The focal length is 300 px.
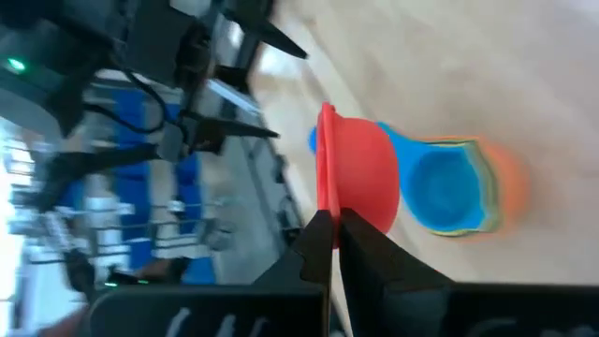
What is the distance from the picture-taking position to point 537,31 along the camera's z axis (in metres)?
0.236

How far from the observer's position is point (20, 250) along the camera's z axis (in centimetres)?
280.7

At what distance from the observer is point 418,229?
0.334m

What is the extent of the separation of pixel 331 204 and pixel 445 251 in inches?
10.11

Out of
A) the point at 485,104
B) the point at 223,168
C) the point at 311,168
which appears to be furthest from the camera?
the point at 223,168

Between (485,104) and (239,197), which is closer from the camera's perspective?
(485,104)

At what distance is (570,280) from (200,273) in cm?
334.5

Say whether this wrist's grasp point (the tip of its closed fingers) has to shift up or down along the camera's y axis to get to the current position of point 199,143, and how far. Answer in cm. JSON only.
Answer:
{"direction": "up", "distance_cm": 4.3}

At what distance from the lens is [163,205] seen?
10.478 ft

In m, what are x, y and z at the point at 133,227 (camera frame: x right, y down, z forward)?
(-1.637, 0.558, 2.942)

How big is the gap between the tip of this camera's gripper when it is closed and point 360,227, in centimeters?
2.3

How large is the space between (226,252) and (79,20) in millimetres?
3484

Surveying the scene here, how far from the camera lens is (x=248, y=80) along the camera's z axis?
2.419ft

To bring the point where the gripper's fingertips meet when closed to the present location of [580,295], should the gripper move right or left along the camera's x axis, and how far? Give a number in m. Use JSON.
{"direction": "right", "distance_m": 0.021}

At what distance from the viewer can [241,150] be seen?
3.066m

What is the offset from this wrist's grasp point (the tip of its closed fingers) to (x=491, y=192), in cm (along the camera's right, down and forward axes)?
(12.3, -0.4, 10.0)

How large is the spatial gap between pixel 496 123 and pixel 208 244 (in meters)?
3.462

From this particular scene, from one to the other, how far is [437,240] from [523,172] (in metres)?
0.106

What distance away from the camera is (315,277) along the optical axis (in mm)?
60

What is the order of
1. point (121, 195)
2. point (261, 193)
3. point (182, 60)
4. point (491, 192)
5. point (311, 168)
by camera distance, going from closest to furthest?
point (491, 192) → point (182, 60) → point (311, 168) → point (261, 193) → point (121, 195)

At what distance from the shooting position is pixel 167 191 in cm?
329.5

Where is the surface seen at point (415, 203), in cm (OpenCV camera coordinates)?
(9.8, 2.8, 25.7)

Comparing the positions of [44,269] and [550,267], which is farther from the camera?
[44,269]

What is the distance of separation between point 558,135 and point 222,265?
3.744 m

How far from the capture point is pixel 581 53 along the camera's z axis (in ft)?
0.703

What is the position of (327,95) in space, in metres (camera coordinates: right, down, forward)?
(0.042, -0.119, 0.471)

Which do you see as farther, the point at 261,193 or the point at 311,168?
the point at 261,193
